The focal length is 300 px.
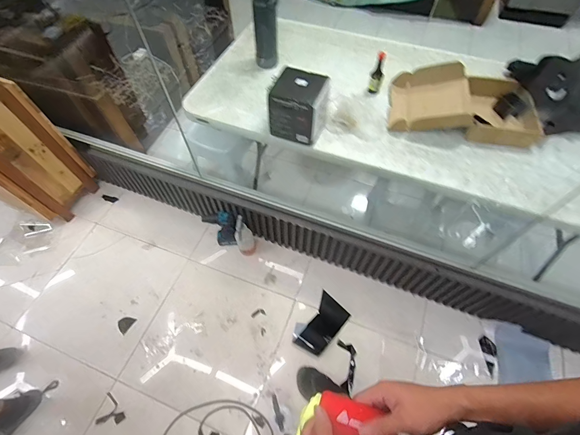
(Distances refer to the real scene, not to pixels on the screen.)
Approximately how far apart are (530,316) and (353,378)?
2.465 ft

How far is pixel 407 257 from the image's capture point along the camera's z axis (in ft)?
4.062

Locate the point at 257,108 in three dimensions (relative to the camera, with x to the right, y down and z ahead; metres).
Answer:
(-0.122, -0.405, 1.104)

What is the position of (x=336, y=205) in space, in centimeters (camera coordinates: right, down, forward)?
(29.9, -7.8, 190.4)

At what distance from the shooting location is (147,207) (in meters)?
1.719

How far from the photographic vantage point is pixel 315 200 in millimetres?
1900

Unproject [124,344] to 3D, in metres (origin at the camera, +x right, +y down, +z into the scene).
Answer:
(-0.762, 0.585, 1.374)

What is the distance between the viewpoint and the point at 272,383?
50.26 inches

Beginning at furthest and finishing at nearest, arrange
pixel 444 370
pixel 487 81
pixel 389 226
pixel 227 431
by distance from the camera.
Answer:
pixel 389 226, pixel 444 370, pixel 227 431, pixel 487 81

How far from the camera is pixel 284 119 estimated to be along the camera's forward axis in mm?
962

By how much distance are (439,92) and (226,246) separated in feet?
3.830

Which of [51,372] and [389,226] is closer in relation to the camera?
[51,372]

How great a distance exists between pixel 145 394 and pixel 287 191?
1246 mm

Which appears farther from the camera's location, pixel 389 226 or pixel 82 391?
pixel 389 226

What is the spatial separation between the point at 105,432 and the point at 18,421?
390 mm

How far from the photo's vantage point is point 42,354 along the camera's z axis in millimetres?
1370

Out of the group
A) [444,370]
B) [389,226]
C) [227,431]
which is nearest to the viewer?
[227,431]

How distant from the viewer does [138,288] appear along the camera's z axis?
1.512 meters

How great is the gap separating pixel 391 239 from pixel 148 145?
1662mm

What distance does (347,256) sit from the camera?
1474 mm

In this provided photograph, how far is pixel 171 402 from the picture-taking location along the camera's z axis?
125.4cm

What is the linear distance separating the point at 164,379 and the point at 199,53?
2326 millimetres

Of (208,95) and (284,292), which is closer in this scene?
(208,95)
